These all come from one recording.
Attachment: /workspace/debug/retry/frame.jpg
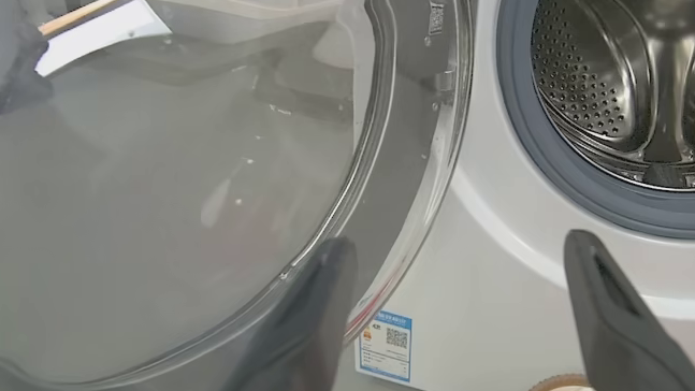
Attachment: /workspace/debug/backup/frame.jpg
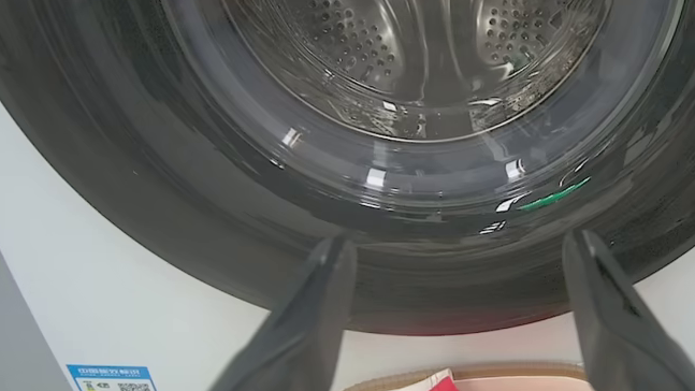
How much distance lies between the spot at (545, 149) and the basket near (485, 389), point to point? 23.4cm
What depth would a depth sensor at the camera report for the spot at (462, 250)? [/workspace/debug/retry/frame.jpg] 49.9cm
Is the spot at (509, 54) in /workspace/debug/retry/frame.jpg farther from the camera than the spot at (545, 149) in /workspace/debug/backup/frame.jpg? yes
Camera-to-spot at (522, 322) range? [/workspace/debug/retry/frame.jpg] 51.2cm
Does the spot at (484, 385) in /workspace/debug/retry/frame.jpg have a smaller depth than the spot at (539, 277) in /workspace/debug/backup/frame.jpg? no
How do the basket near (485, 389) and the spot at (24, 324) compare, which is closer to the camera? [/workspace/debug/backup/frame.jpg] the basket near (485, 389)
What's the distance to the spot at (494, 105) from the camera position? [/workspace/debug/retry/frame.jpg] 43.0cm
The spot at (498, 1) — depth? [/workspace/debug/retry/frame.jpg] 38.8cm
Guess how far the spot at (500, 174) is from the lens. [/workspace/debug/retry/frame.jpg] 46.0cm
